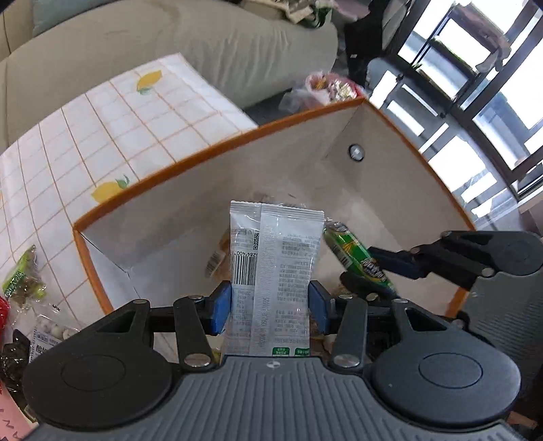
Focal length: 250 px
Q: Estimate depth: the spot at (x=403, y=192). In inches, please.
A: Looks like 10.6 in.
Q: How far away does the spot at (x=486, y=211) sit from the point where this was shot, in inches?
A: Somewhere near 51.7 in.
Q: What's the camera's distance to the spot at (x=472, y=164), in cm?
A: 143.7 cm from the camera.
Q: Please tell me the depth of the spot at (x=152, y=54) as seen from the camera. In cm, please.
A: Somewhere near 38.1 cm.
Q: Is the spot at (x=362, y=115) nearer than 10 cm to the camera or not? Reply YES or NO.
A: NO
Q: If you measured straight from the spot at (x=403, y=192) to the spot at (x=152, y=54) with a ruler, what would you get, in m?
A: About 0.513 m apart.
